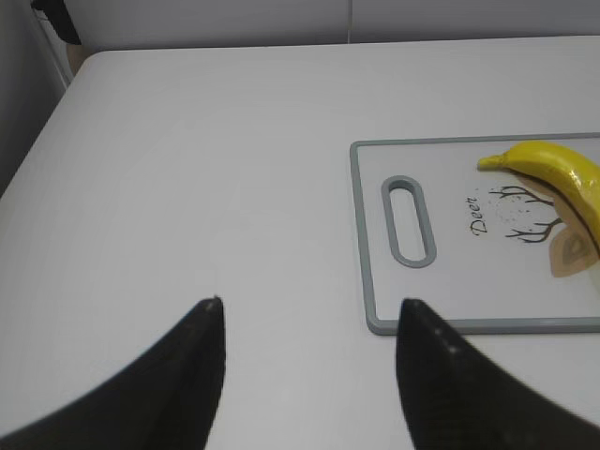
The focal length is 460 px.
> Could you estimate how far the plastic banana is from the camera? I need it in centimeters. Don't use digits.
forty-four centimetres
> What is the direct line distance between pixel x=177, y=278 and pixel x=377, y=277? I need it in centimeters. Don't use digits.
eighteen centimetres
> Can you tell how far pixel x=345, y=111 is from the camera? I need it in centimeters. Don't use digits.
fifty-seven centimetres
